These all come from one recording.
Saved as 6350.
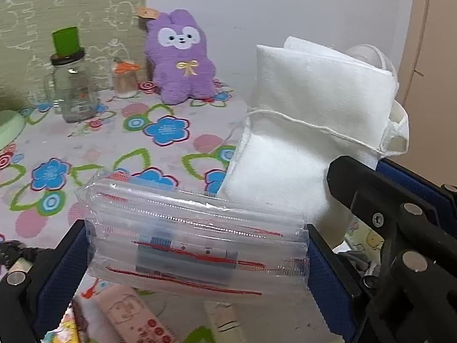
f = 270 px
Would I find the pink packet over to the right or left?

left

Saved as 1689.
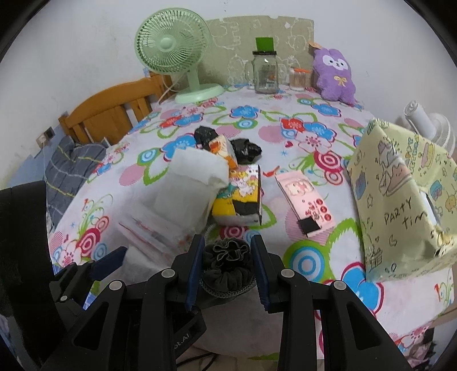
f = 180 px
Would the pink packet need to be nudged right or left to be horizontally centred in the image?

left

